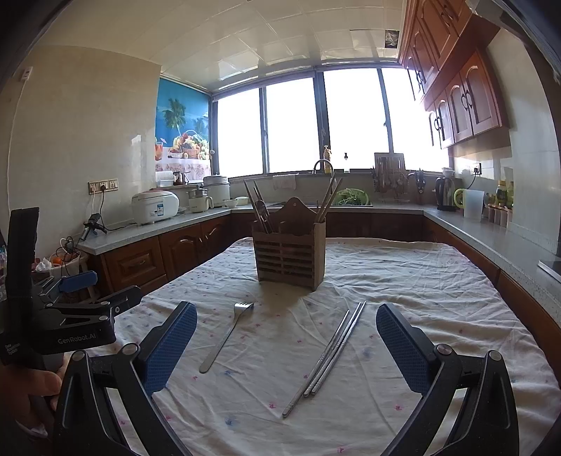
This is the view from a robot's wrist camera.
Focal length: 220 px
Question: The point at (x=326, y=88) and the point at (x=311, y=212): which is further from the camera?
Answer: point at (x=326, y=88)

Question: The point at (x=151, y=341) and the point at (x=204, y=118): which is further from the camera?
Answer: point at (x=204, y=118)

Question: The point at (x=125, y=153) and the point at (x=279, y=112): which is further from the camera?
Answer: point at (x=279, y=112)

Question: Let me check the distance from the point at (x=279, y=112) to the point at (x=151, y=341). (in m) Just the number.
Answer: 2.5

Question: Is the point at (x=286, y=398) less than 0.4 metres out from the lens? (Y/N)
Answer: Y

